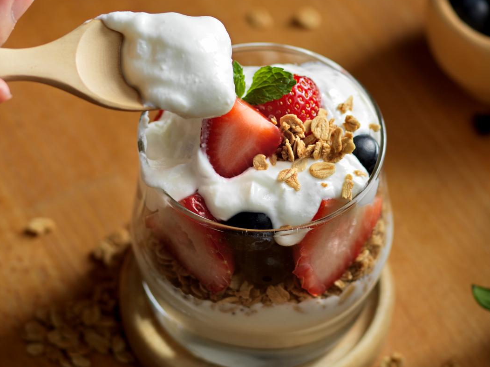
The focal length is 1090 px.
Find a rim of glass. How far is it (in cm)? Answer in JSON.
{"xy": [354, 198], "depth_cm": 36.2}
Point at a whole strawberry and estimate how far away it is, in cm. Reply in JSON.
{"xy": [296, 101], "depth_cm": 37.7}
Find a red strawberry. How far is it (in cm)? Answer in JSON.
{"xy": [333, 244], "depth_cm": 37.0}
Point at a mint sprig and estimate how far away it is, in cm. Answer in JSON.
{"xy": [263, 83], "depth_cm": 37.6}
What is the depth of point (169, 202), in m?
0.360
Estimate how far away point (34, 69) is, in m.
0.340
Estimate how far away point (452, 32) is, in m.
0.475
